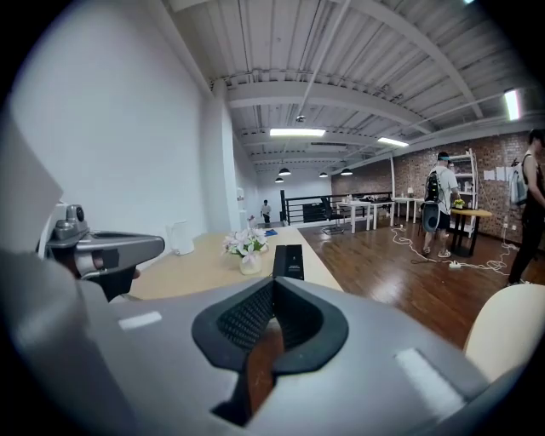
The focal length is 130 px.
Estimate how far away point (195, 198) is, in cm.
123.0
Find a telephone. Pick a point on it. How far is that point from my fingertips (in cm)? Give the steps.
Where the fingertips would meet: at (267, 273), depth ≈ 10.7 cm
Telephone: at (289, 261), depth ≈ 49.1 cm
Forward = object depth − fingertip depth = 49.1 − 10.7 = 38.4 cm
Right of the fingertips ≈ 6.4 cm
Down from the fingertips ≈ 13.7 cm
Total distance = √(forward² + right² + down²) = √(38.4² + 6.4² + 13.7²) = 41.3 cm
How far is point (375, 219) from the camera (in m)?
2.910
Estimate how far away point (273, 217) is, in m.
5.454
